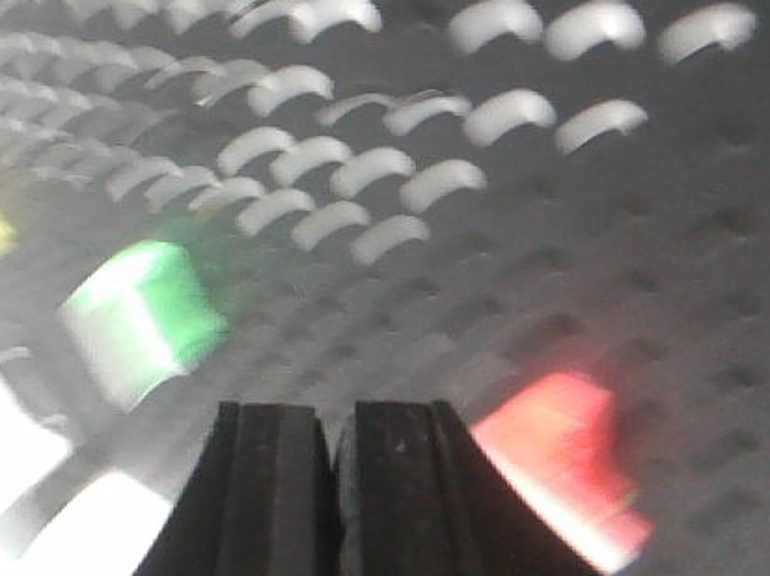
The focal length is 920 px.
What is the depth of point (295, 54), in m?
0.187
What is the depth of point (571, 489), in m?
0.190
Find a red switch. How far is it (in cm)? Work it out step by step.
Pixel: (562, 453)
Opposite edges: (521, 392), (645, 538)
Span in pixels = sqrt((645 - 521)^2 + (538 - 392)^2) = 192 px
Real span: about 4.2 cm
Depth = focal length * real span / span in pixels = 920 * 4.2 / 192 = 20.1 cm
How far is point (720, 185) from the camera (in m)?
0.144
